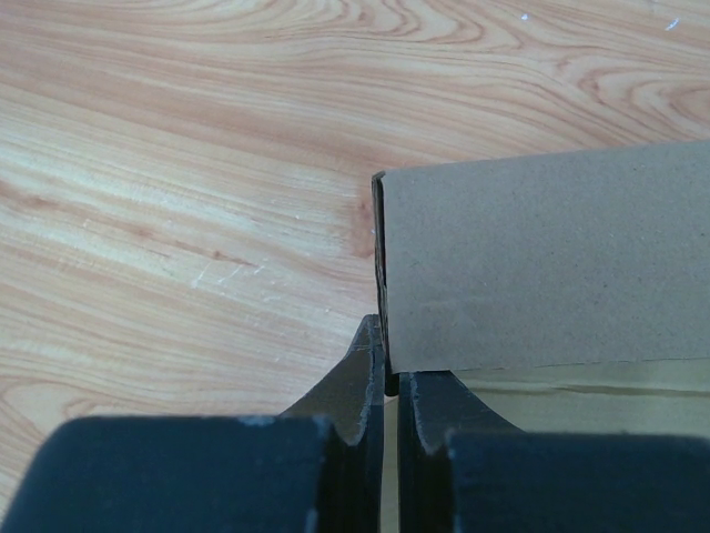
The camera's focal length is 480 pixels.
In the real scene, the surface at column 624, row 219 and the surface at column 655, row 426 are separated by 12.2 cm, point to point.
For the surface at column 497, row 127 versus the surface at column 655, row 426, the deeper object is the surface at column 497, row 127.
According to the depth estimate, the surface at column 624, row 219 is 9.6 cm from the camera.
